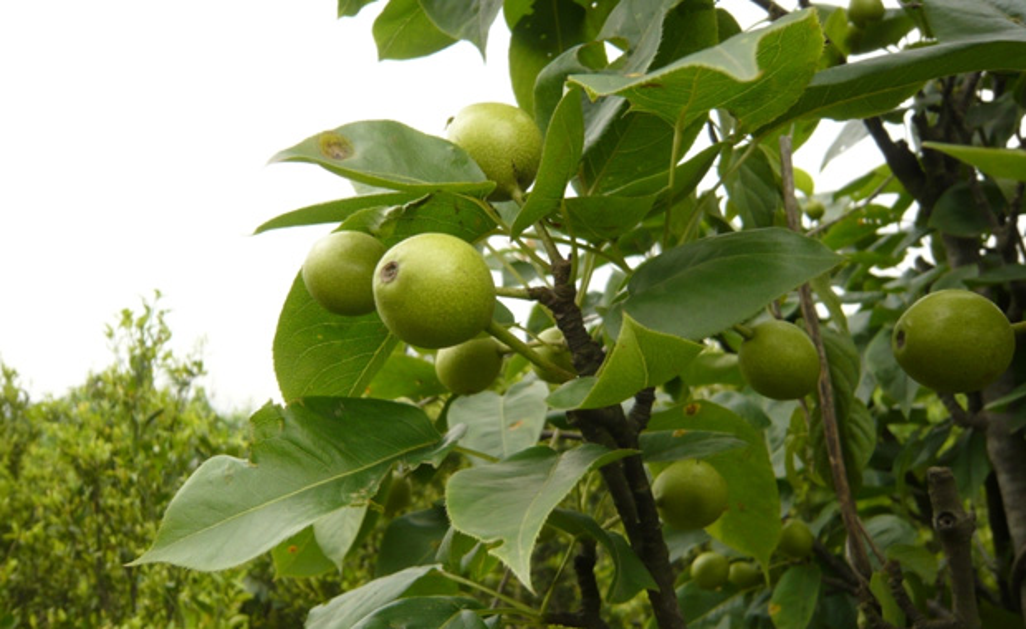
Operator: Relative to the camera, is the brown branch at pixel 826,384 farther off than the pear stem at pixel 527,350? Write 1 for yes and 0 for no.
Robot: 1
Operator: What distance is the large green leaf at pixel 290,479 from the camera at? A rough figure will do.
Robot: The depth is 18 inches.
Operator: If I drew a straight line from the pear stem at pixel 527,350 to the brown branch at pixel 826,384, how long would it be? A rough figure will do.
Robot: It comes to 6 inches.
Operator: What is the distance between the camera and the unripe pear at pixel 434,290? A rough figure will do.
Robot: Somewhere near 16 inches.
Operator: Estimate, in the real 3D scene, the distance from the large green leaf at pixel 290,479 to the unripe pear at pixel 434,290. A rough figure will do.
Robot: About 4 inches apart.
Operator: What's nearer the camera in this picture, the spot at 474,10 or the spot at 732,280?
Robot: The spot at 732,280 is closest.
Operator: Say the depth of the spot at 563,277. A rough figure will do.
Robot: Somewhere near 18 inches.
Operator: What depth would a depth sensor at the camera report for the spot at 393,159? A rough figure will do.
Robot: That's 18 inches.
